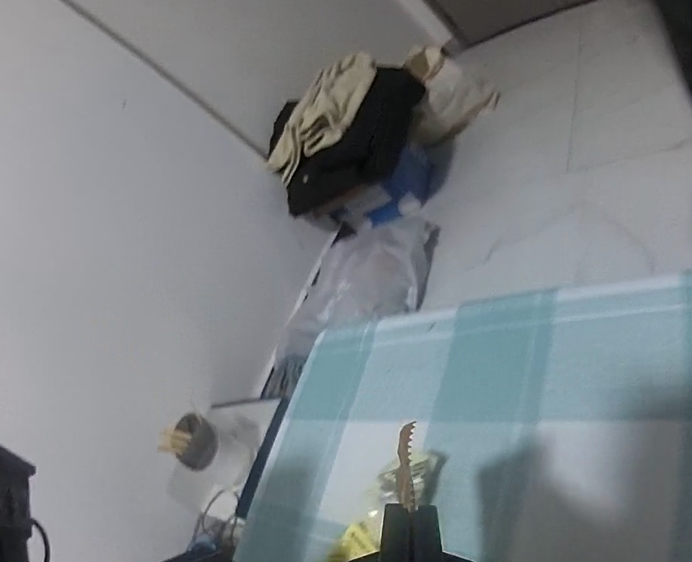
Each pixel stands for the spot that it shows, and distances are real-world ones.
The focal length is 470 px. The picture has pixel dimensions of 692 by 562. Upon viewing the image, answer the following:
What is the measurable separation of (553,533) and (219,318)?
110.5 centimetres

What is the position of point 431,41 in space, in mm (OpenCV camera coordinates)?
(390, -1297, 2213)

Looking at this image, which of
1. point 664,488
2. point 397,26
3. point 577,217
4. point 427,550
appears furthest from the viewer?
point 397,26

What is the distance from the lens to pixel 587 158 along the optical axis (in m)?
0.995

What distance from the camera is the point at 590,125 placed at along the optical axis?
3.517 feet

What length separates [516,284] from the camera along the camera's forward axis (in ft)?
2.946

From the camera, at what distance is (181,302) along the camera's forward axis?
1.129 m

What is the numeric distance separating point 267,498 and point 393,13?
2.303 metres

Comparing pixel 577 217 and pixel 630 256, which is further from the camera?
pixel 577 217

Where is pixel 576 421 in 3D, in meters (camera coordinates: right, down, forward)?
(0.108, 0.063, 0.193)

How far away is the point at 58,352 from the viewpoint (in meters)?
0.904

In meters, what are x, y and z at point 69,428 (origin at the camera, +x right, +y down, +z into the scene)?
(-0.633, 0.283, 0.880)

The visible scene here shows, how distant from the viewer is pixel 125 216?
107.2cm

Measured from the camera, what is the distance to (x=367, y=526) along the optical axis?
243 millimetres

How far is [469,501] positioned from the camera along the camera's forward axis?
0.681 feet

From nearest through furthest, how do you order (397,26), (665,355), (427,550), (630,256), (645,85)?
(427,550)
(665,355)
(630,256)
(645,85)
(397,26)

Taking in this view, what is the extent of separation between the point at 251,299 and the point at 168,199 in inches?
14.26

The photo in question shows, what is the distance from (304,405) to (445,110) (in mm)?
1304

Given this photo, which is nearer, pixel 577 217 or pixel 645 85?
pixel 577 217

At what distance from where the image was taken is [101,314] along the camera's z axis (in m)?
0.991

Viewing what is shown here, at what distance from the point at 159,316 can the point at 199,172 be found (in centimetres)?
41.0

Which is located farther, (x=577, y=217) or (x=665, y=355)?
(x=577, y=217)

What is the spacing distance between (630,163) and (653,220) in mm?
207
